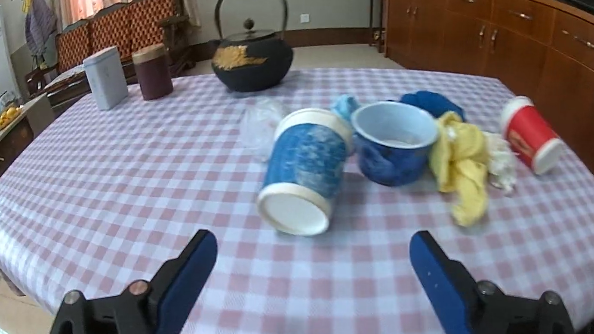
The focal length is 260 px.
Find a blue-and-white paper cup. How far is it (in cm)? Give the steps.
Pixel: (312, 148)
Endpoints: (288, 233), (322, 109)
Size in the image = √((322 − 288)² + (233 − 109)²) = 129 px
Physical size ≈ 10.3 cm
Distance from the camera = focal length × physical size / size in the image = 260 × 10.3 / 129 = 20.8 cm
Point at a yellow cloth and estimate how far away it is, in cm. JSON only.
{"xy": [458, 162], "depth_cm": 22.2}
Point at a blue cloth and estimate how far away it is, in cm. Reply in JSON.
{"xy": [431, 102], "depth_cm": 28.4}
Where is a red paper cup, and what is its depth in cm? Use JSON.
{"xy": [532, 139], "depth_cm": 22.1}
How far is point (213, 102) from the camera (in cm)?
41.4
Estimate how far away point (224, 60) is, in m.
0.39
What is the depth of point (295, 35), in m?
2.41
